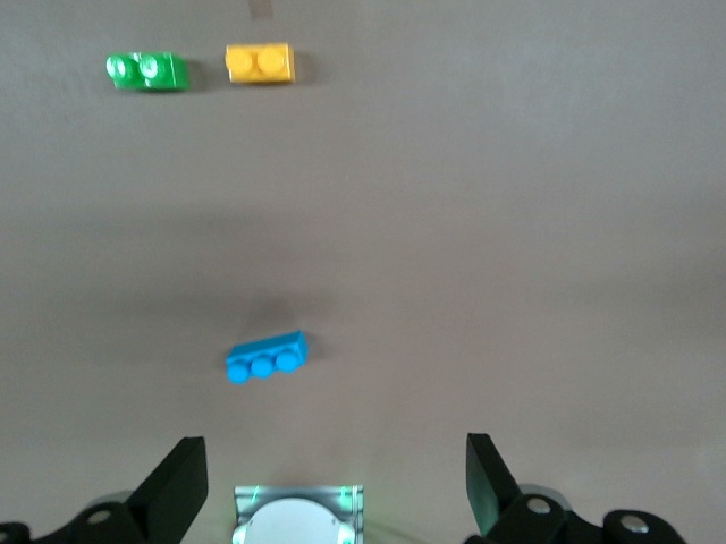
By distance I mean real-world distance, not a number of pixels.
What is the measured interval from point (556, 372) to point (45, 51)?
72.4 centimetres

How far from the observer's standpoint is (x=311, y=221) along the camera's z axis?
20.92 inches

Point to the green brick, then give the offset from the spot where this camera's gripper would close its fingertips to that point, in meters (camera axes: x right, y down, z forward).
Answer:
[145,70], offset (-0.206, -0.265, 0.263)

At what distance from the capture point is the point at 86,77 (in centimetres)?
47.5

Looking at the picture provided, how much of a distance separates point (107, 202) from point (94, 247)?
61 millimetres

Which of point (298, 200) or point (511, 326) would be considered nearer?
point (298, 200)

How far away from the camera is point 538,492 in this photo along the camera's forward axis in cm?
67.4

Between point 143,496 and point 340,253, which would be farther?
point 340,253

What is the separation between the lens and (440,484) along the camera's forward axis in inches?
26.25

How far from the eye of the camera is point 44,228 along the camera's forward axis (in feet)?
1.724

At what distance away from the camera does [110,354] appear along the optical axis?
0.582 meters

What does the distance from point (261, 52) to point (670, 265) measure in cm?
55.0

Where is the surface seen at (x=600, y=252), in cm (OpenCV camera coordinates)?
(29.5, -3.1, 55.1)

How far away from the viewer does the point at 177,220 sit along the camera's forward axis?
527 mm

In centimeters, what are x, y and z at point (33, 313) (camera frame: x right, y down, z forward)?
(-42.8, 4.7, 56.0)

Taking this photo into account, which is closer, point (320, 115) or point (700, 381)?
point (320, 115)

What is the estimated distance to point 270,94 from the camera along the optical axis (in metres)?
0.485

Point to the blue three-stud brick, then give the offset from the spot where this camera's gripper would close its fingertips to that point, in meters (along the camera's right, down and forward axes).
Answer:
(266, 356), offset (-0.113, 0.036, 0.376)

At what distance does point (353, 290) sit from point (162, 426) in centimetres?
34.1
